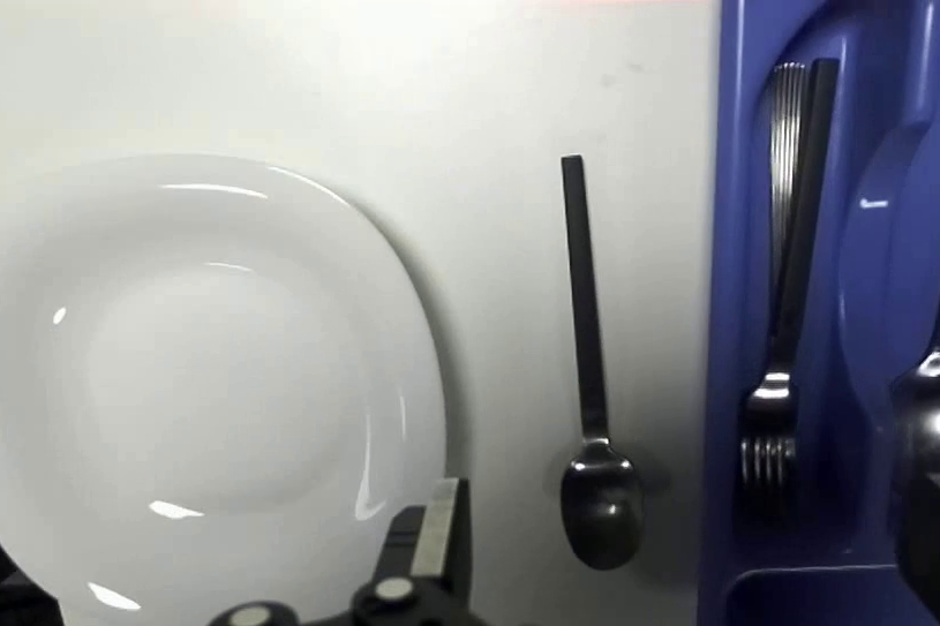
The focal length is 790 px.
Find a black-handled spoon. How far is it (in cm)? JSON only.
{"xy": [588, 347], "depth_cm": 35.7}
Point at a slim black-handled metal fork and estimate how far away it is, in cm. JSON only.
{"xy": [796, 268], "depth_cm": 33.4}
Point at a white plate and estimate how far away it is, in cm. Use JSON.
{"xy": [190, 393], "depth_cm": 36.6}
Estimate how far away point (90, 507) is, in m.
0.369
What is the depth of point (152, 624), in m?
0.374
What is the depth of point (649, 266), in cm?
35.1
